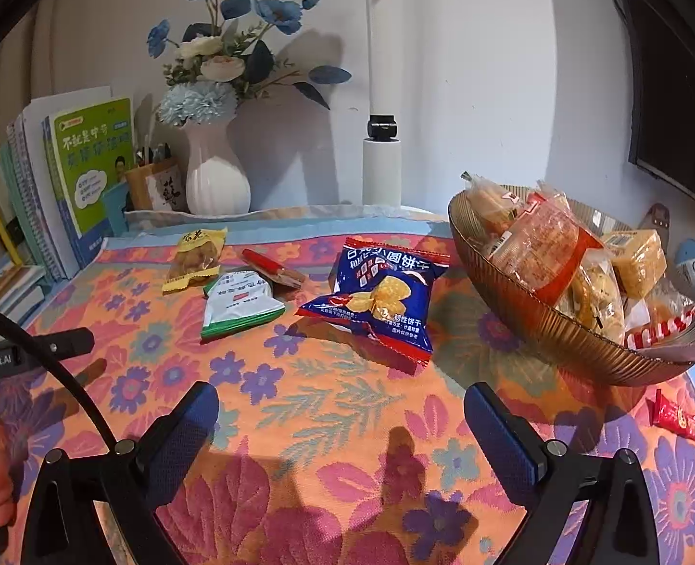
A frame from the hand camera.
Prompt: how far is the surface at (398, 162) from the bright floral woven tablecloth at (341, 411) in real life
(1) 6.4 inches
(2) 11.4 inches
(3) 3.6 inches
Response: (2)

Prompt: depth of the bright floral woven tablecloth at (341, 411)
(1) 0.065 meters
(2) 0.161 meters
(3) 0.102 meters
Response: (2)

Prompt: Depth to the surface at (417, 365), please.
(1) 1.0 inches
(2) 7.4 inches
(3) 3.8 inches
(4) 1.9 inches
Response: (2)

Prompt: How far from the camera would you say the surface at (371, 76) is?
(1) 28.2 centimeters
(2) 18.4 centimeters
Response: (1)

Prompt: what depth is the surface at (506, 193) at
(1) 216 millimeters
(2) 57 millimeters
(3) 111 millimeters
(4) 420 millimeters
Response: (1)

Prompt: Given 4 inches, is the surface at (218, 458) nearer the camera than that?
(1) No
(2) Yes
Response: (1)

